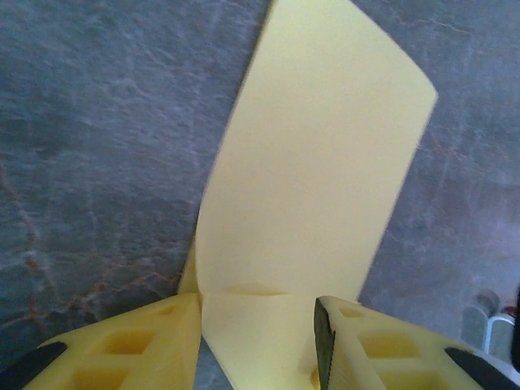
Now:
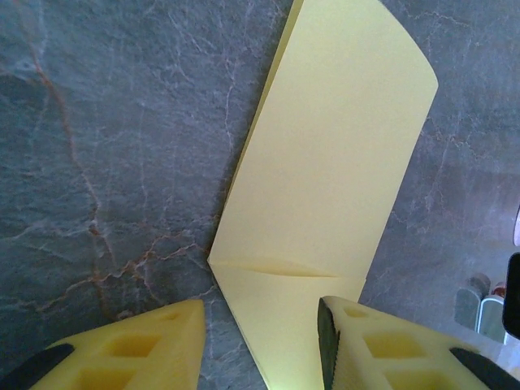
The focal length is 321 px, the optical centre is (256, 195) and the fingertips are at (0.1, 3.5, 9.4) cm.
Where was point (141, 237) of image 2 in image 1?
[90, 268]
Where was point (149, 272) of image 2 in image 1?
[101, 306]
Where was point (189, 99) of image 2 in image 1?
[145, 116]
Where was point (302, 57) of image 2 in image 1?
[277, 63]
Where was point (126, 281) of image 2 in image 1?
[72, 317]
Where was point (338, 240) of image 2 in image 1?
[326, 263]
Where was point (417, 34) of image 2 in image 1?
[411, 42]
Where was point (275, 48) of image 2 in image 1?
[247, 58]
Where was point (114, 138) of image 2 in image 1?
[54, 160]
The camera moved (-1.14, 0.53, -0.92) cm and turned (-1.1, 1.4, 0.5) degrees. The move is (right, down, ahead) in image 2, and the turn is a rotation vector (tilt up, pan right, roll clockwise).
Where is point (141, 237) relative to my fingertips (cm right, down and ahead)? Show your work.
Match in image 1: (90, 268)
Lens distortion: small
With the camera's turn undone = (90, 268) rotated by (1.1, -1.4, -0.5) degrees = (81, 264)
Disparity in x = 81 - 141 = -60 px
Pixels from centre = 81 - 256 = -175 px
Depth = (focal length * move right - pixels from centre * move ahead) / disparity = (321 * (-1.14) - (-175) * (-0.92)) / (-60) = (-365.94 - 161) / (-60) = -526.94 / (-60) = 8.8 cm
Right of the camera = (x - centre x) * depth / focal length = (141 - 256) * 8.8 / 321 = -3.2 cm
Down from the camera = (y - centre y) * depth / focal length = (237 - 195) * 8.8 / 321 = 1.2 cm
From the fingertips = (right, down, depth) - fingertips = (-3.2, 1.2, 8.8) - (0.1, 3.5, 9.4) = (-3.3, -2.3, -0.6) cm
Between the fingers? no
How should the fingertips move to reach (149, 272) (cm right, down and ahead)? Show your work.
Match in image 1: (101, 306)
Lens distortion: small
With the camera's turn undone = (101, 306) rotated by (1.1, -1.4, -0.5) degrees = (93, 302)
Disparity in x = 93 - 149 = -56 px
Pixels from centre = 93 - 256 = -163 px
Depth = (focal length * move right - pixels from centre * move ahead) / disparity = (321 * (-1.14) - (-163) * (-0.92)) / (-56) = (-365.94 - 149.96) / (-56) = -515.9 / (-56) = 9.2 cm
Right of the camera = (x - centre x) * depth / focal length = (149 - 256) * 9.2 / 321 = -3.1 cm
Down from the camera = (y - centre y) * depth / focal length = (272 - 195) * 9.2 / 321 = 2.2 cm
From the fingertips = (right, down, depth) - fingertips = (-3.1, 2.2, 9.2) - (0.1, 3.5, 9.4) = (-3.2, -1.3, -0.2) cm
Between the fingers? maybe
